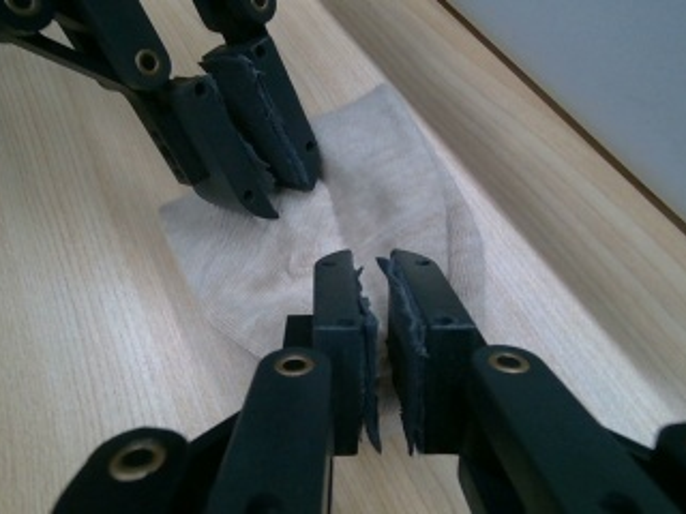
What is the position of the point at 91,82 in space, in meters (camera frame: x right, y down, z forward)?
(-0.107, -0.075, 0.195)

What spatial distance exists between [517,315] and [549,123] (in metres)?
0.080

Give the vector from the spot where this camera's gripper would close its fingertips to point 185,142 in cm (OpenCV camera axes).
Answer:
(-4.4, -3.4, -0.2)

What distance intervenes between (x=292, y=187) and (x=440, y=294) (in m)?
0.068

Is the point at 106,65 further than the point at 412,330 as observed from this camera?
Yes

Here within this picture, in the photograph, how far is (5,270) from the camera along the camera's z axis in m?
0.155

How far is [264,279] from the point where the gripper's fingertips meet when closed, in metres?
0.033

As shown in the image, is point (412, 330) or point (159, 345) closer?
point (412, 330)

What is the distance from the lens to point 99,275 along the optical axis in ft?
0.504

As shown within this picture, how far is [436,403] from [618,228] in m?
0.120

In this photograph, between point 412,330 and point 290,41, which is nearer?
point 412,330

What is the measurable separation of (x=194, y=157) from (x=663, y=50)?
0.418ft

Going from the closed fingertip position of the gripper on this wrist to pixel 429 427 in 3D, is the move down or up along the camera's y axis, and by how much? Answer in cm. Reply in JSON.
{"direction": "down", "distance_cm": 1.9}

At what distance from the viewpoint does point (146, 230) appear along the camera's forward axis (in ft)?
0.528

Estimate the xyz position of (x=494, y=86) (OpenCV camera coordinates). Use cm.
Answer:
(6.0, -6.8, 18.6)

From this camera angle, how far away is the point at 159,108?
0.342 ft

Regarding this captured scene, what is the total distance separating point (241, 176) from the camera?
11.5cm

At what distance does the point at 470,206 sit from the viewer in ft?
0.528

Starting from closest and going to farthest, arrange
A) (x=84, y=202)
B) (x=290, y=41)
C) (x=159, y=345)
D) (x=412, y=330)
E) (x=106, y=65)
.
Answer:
(x=412, y=330)
(x=106, y=65)
(x=159, y=345)
(x=84, y=202)
(x=290, y=41)

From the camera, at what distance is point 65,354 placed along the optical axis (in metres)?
0.142

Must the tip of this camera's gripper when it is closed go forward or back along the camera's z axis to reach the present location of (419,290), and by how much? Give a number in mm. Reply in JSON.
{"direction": "back", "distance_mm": 37}

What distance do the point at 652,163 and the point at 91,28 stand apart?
16.0cm

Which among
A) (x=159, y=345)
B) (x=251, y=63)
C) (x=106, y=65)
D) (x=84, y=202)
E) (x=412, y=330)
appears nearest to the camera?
(x=412, y=330)

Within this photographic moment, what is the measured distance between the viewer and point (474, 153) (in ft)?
0.562

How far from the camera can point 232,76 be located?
0.117m

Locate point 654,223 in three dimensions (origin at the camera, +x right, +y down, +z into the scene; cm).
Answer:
(10.3, -1.1, 15.6)
